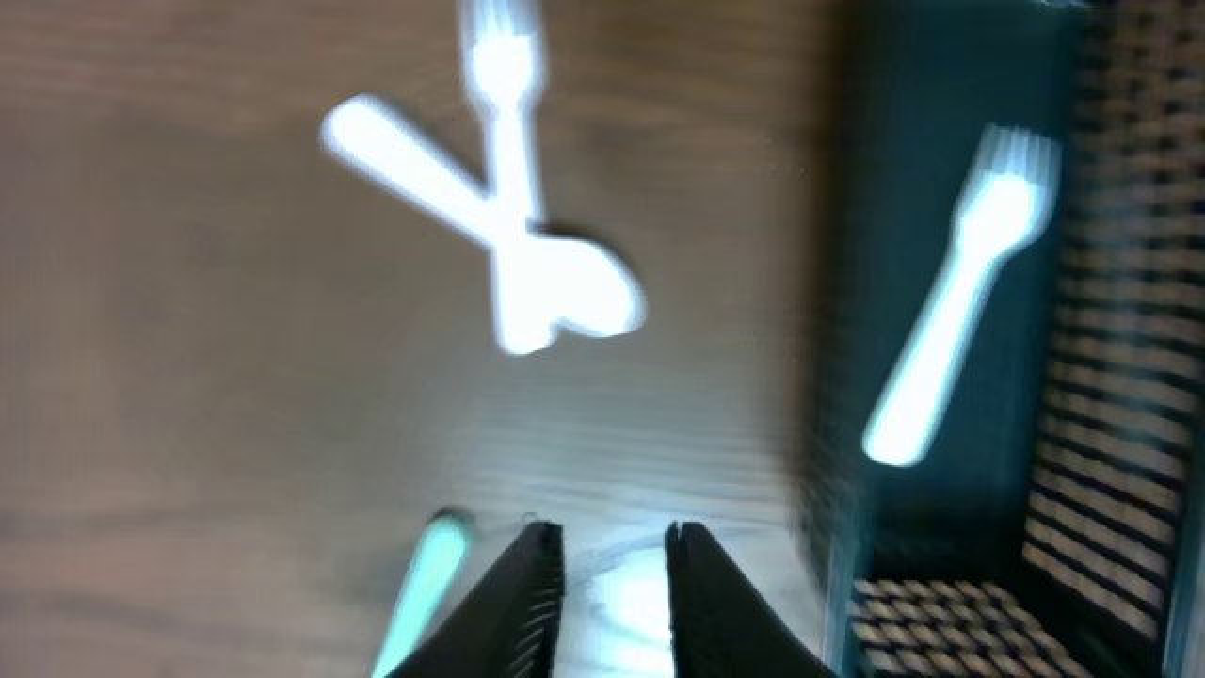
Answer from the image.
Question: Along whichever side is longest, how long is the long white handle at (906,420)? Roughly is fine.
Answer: 10 cm

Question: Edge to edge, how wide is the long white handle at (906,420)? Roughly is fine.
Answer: 3 cm

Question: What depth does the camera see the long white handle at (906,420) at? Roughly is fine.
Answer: 29 cm

